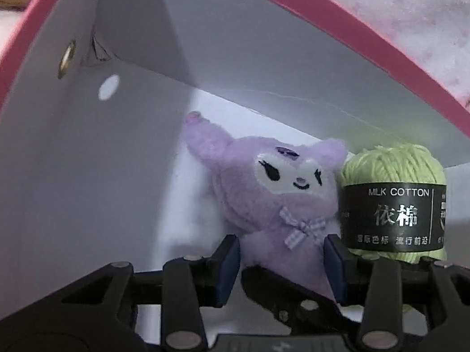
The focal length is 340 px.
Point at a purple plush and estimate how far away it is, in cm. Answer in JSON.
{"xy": [274, 189], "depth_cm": 16.4}
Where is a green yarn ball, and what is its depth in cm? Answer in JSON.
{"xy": [406, 163], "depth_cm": 20.4}
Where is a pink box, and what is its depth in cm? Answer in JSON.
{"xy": [78, 175], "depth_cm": 15.1}
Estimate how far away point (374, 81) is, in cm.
16.3
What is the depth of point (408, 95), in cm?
16.9
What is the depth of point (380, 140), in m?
0.224
